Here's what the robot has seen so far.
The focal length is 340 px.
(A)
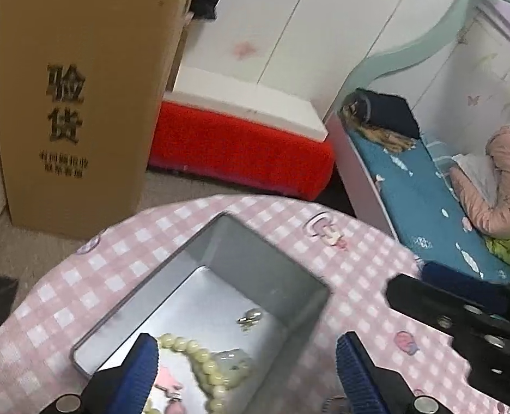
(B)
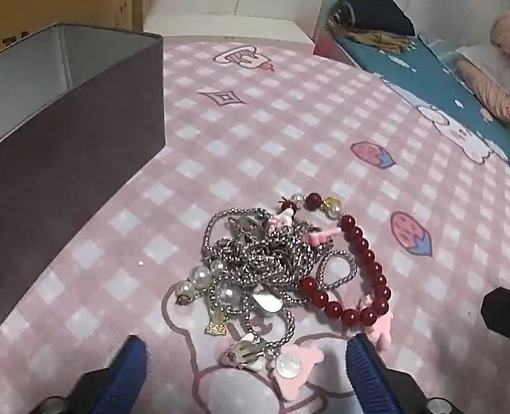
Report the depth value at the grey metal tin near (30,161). ~10.3 cm
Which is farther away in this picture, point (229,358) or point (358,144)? point (358,144)
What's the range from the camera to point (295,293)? ~14.3 cm
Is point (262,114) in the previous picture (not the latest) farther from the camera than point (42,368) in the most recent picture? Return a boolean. true
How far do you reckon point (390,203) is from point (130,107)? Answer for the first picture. ~87.8 cm
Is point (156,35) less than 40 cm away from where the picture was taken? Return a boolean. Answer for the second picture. true
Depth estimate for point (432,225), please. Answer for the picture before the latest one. ~113.1 cm
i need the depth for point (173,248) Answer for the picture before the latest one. ~27.9 cm
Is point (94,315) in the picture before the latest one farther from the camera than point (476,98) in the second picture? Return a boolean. false
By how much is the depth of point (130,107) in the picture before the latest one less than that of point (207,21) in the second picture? 47.6 cm
